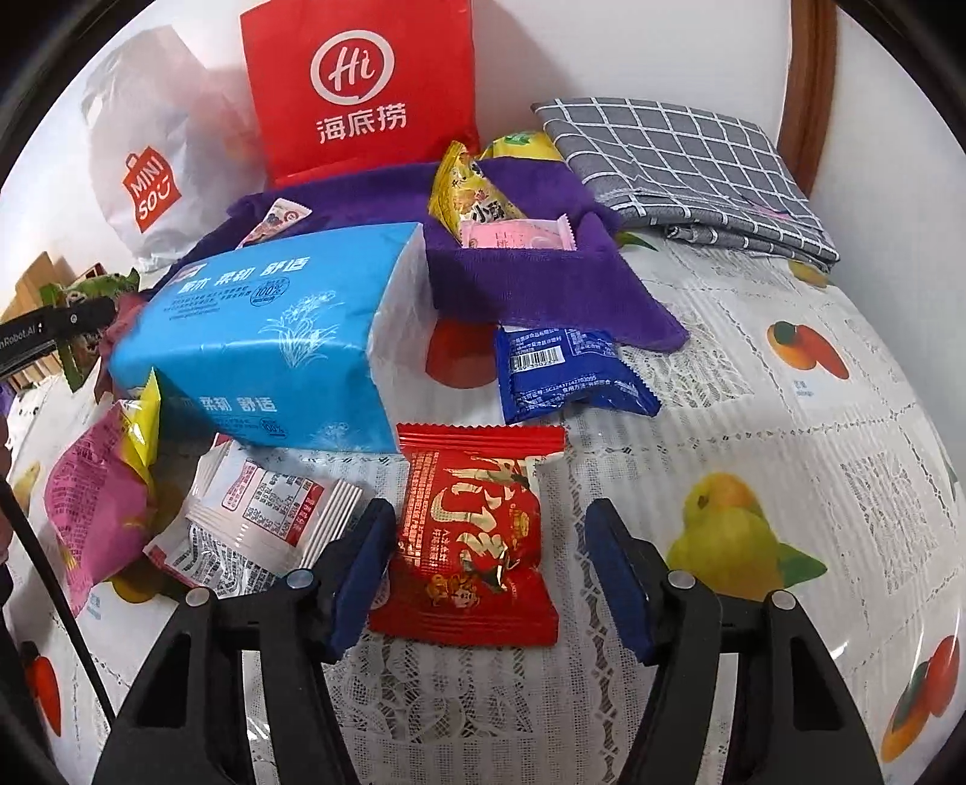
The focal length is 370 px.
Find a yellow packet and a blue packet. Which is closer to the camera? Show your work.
Yellow packet: at (464, 194), depth ≈ 21.8 cm
Blue packet: at (544, 369), depth ≈ 14.6 cm
Comparison: 14.6 < 21.8
Answer: blue packet
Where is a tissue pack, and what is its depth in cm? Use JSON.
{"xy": [296, 342], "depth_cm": 10.1}
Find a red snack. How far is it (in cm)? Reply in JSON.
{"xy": [464, 568], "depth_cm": 9.4}
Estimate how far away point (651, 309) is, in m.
0.170
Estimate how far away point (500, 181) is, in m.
0.301
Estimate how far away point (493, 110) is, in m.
0.347
